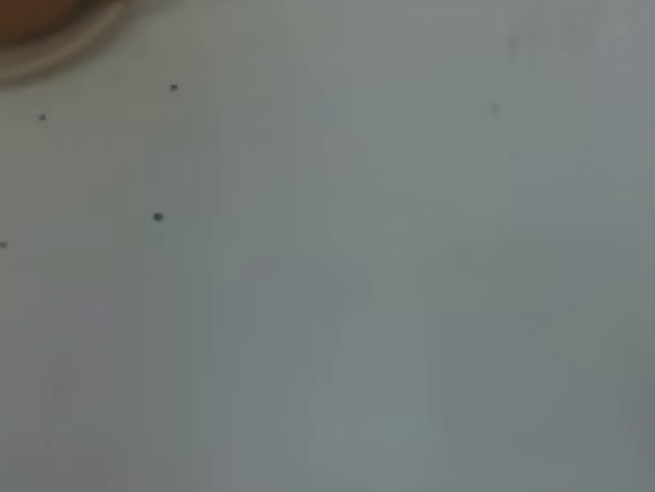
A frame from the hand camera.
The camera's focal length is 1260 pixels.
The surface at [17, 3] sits 52.8 centimeters from the camera.
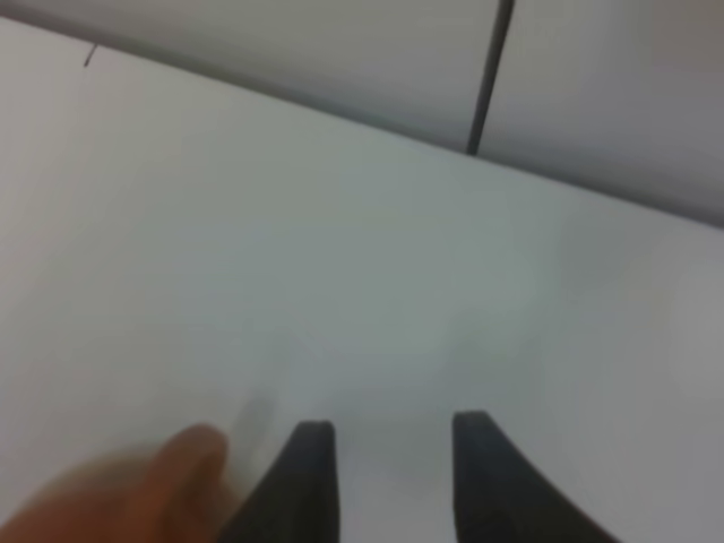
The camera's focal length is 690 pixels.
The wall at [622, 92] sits 27.1 centimeters from the camera.
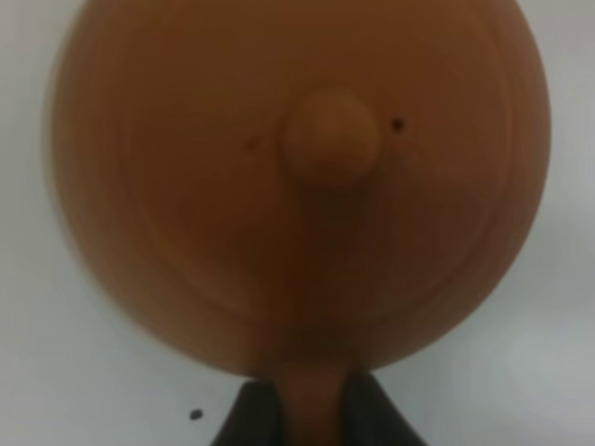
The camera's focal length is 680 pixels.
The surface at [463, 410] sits 19.1 centimeters from the camera.
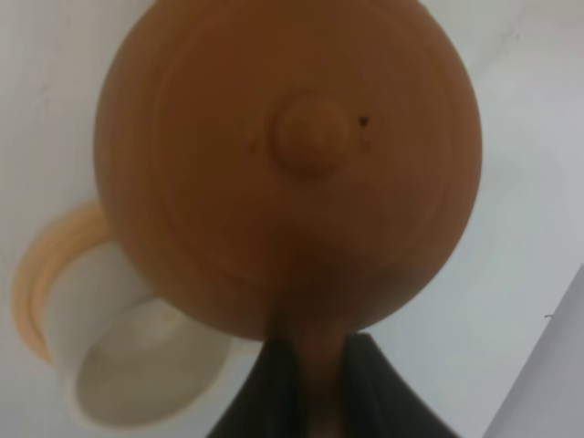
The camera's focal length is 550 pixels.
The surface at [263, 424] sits 8.3 centimeters from the camera.
